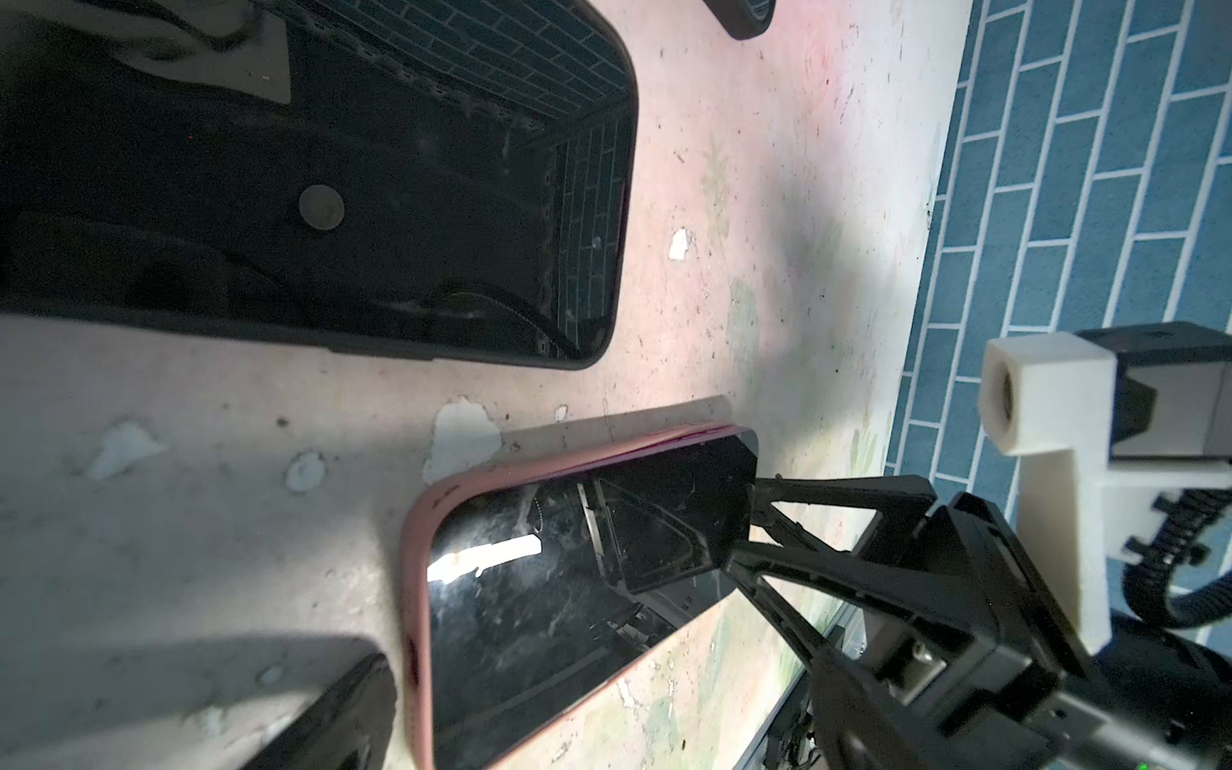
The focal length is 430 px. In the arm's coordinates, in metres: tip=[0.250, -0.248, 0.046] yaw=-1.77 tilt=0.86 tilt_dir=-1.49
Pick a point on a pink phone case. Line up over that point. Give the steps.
Pink phone case: pixel (415, 566)
Where the gripper would land: (517, 614)
Gap right in the image ≈ -0.022 m
Gap up in the image ≈ 0.021 m
Image right, in the arm's axes = (cos(yaw), sin(yaw)) = (cos(-1.77), sin(-1.77)) = (-0.198, -0.980)
Image up, in the arm's axes = (-sin(yaw), cos(yaw)) = (0.980, -0.198)
Move = gap right × image right + gap up × image up = -0.022 × (-0.198, -0.980) + 0.021 × (0.980, -0.198) = (0.025, 0.017) m
Goal = tip + move = (0.250, -0.248) + (0.025, 0.017) = (0.275, -0.231) m
Distance to move = √(0.025² + 0.017²) = 0.030 m
Lined up before the move (within 0.02 m)? 0.030 ≥ 0.02, so no
